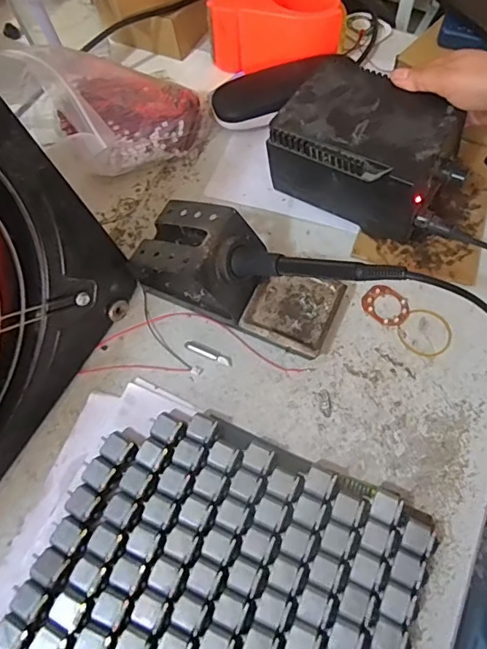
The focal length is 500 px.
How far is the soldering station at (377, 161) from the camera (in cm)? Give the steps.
Endpoints: (288, 100), (451, 179)
Physical size: about 16.2 cm
Apparent size = sqrt((451 - 288)^2 + (179 - 100)^2) = 181 px
Depth = focal length * physical size / apparent size = 500 * 16.2 / 181 = 44.8 cm
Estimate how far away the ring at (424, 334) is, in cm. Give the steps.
Endpoints: (406, 318), (447, 350)
Physical size: about 4.4 cm
Apparent size = sqrt((447 - 406)^2 + (350 - 318)^2) = 52 px
Depth = focal length * physical size / apparent size = 500 * 4.4 / 52 = 42.3 cm
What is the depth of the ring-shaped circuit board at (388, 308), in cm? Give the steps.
Endpoints: (366, 291), (405, 320)
Physical size: about 4.1 cm
Apparent size = sqrt((405 - 366)^2 + (320 - 291)^2) = 49 px
Depth = focal length * physical size / apparent size = 500 * 4.1 / 49 = 41.8 cm
